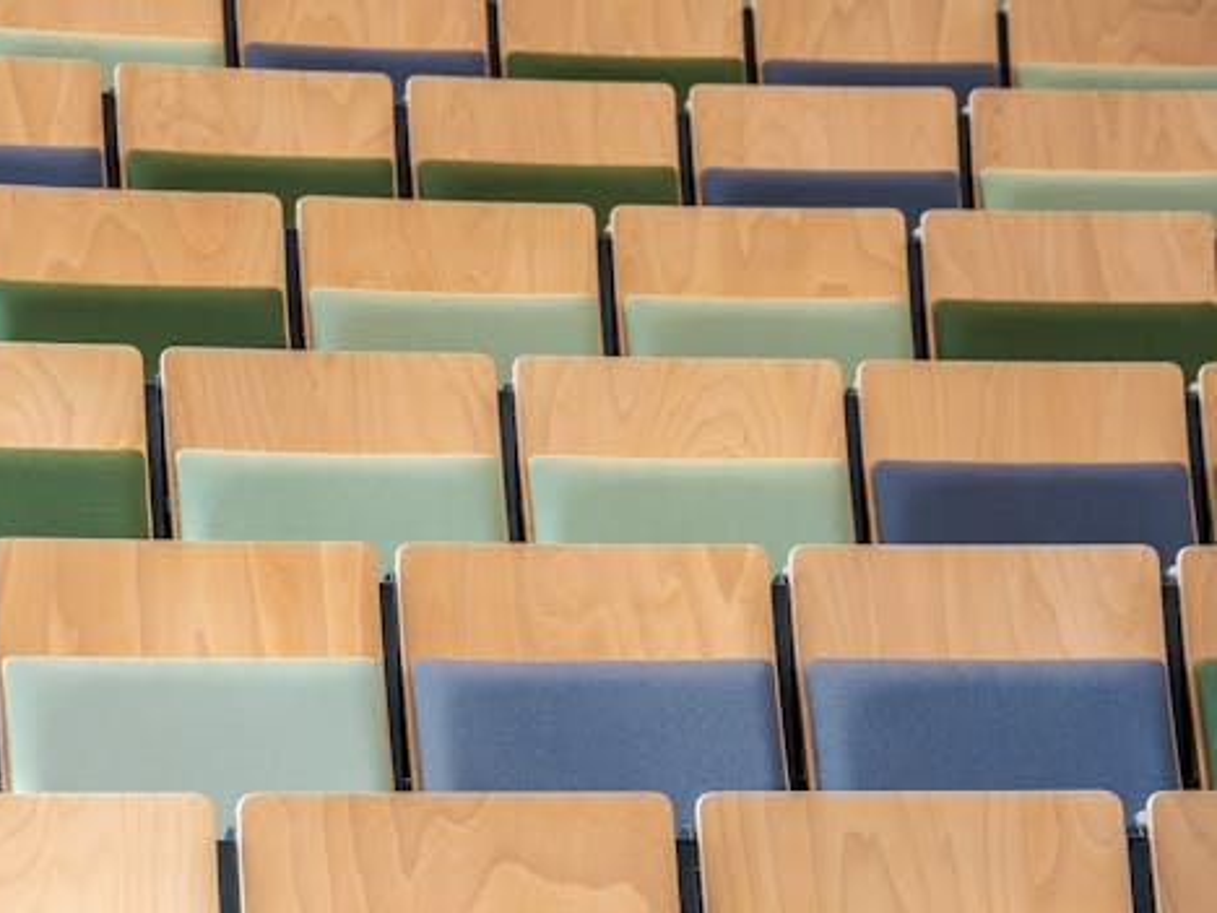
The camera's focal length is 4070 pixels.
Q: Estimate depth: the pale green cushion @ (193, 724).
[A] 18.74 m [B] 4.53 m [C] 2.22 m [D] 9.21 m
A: B
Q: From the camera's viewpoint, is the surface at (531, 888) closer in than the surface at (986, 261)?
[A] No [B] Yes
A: B
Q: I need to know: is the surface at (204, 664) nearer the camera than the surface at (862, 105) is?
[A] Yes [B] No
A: A
